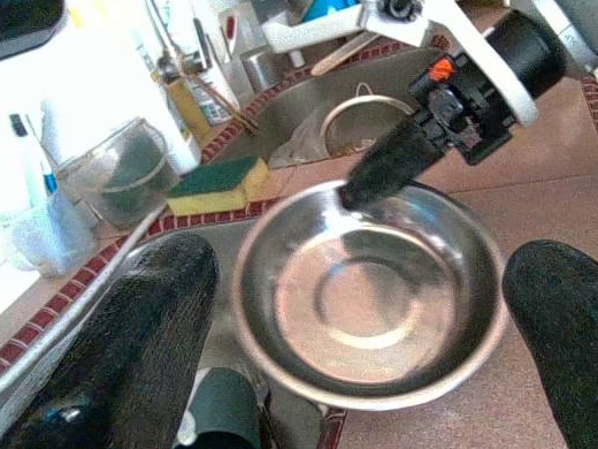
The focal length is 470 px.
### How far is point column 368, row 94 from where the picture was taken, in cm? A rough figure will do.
81 centimetres from the camera.

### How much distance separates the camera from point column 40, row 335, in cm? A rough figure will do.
Depth: 43 centimetres.

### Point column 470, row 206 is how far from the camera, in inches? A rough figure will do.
It's 13 inches away.

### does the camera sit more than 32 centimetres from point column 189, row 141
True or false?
True

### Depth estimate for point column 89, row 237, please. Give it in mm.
514 millimetres or so.

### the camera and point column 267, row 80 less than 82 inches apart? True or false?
True

